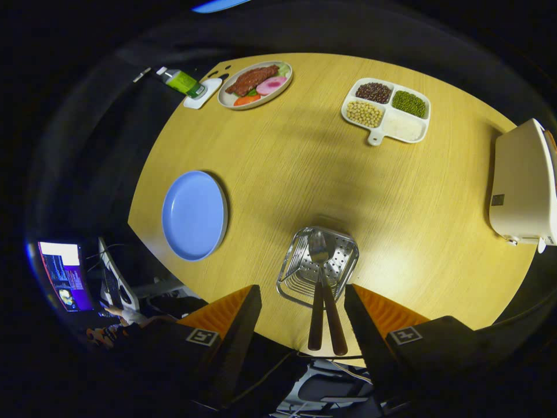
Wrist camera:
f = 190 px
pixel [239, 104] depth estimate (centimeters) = 40
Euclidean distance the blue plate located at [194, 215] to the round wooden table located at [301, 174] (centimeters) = 25
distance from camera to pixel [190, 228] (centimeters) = 40
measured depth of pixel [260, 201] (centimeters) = 34
